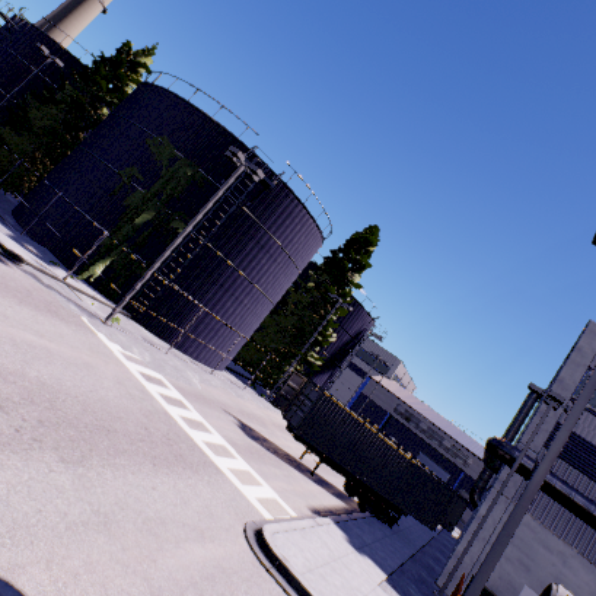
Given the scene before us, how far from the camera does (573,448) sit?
2324 cm

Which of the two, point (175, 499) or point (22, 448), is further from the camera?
point (175, 499)

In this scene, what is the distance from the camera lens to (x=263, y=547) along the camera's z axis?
41.9 feet

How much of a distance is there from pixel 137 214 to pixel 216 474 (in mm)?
16988

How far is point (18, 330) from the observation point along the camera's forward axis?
14053 mm

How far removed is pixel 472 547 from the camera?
23190 millimetres

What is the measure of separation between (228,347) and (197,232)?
8929mm

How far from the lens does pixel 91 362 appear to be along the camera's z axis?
639 inches

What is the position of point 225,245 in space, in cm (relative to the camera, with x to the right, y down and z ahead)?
(-446, -342, 2882)

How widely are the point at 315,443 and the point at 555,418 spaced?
12019 mm

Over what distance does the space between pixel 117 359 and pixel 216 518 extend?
852 centimetres

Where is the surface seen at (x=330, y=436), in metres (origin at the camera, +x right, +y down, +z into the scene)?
(1.69, 6.82, 24.90)

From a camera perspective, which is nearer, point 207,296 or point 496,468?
point 207,296

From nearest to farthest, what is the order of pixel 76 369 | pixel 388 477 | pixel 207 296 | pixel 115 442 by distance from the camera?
pixel 115 442
pixel 76 369
pixel 388 477
pixel 207 296

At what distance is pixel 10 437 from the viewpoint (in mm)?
9190

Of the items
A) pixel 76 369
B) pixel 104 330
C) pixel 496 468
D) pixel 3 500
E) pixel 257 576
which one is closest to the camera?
pixel 3 500

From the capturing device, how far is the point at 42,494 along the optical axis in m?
8.45

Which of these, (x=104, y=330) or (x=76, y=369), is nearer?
(x=76, y=369)

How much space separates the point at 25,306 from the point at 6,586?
12315mm

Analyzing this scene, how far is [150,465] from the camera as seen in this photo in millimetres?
12517

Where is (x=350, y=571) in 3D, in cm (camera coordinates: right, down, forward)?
(165, 818, 1547)

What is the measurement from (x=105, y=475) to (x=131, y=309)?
18.2m

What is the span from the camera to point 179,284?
28.2m
